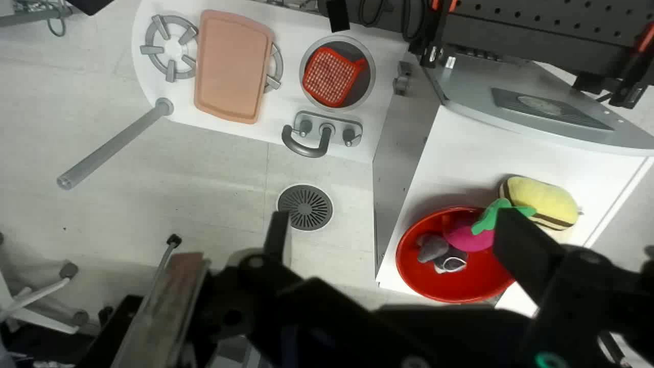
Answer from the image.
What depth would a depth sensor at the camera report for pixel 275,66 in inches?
32.3 inches
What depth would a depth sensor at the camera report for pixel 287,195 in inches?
62.2 inches
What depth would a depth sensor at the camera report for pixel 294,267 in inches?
70.8 inches
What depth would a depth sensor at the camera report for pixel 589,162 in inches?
17.6 inches
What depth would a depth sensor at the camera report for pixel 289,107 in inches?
34.2 inches
